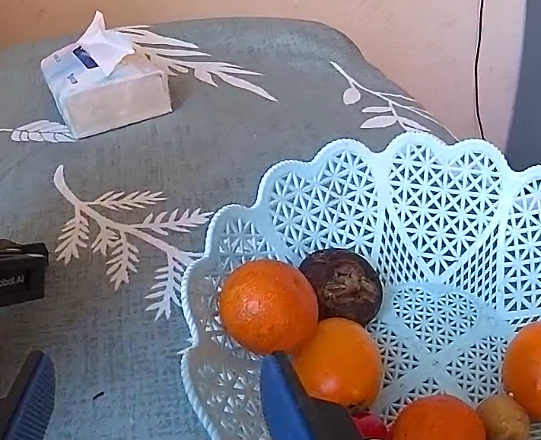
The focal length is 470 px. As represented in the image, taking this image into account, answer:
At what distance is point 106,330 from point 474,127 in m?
1.533

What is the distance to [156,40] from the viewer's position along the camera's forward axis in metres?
0.525

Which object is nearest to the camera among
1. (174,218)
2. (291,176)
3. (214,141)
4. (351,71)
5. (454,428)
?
(454,428)

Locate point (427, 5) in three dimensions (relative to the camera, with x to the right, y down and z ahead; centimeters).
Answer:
(48.6, -60.8, 121.2)

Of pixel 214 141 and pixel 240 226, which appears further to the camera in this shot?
pixel 214 141

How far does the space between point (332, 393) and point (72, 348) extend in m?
0.128

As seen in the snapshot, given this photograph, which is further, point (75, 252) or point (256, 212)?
point (75, 252)

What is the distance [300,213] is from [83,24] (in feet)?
3.487

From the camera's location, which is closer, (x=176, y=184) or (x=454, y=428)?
(x=454, y=428)

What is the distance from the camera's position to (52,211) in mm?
294

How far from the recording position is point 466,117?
1450 millimetres

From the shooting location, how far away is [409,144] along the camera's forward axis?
0.251 metres

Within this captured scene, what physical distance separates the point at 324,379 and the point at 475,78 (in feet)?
4.814

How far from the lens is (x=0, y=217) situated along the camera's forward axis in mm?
288

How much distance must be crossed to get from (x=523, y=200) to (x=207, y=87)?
31.3 cm

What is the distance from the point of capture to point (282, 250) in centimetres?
23.1

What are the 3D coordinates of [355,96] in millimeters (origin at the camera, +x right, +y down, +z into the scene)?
(85, -117, 435)

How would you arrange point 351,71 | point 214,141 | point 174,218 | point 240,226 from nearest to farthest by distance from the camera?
point 240,226, point 174,218, point 214,141, point 351,71

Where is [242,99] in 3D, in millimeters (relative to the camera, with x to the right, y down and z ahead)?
(-23, -111, 423)

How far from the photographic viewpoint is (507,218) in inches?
9.34

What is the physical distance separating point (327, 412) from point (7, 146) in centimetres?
37.4

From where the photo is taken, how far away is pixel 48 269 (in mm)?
252

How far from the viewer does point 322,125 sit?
15.14 inches
